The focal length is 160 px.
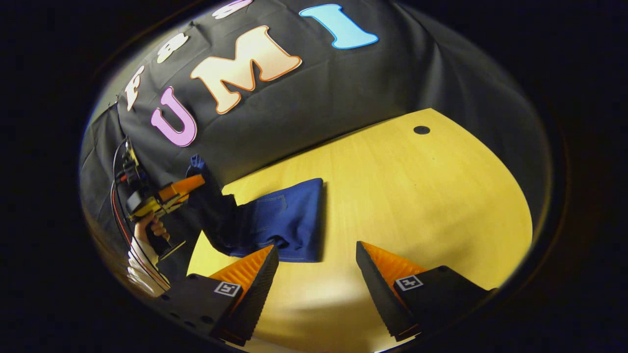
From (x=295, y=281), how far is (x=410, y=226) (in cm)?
25.8

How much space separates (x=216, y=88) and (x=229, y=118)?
15.7 centimetres

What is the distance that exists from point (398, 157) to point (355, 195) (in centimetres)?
17.5

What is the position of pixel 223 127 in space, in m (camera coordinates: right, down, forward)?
(-0.353, -0.236, 0.508)

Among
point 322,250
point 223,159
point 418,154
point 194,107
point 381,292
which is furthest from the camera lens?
point 223,159

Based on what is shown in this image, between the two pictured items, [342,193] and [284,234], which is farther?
[342,193]

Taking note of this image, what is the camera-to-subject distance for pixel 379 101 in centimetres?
44.2

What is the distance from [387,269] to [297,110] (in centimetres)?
53.0

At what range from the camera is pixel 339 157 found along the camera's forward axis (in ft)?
1.632

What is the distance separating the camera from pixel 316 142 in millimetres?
578

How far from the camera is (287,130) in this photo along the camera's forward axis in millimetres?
537

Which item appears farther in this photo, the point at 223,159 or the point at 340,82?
the point at 223,159

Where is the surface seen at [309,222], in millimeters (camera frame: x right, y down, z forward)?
(-9, 102, 324)

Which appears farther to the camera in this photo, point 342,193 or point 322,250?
point 342,193

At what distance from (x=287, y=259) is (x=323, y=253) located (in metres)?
0.078

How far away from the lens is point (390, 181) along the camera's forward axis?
0.341 metres

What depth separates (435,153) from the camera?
32.2cm

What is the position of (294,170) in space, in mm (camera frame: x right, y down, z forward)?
(-72, -42, 562)

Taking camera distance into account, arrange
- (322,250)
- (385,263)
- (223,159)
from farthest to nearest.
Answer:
(223,159) > (322,250) > (385,263)

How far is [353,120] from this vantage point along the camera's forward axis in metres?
0.504

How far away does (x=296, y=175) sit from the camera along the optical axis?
21.03 inches

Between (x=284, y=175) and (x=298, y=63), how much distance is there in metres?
0.446

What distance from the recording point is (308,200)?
37.6 cm
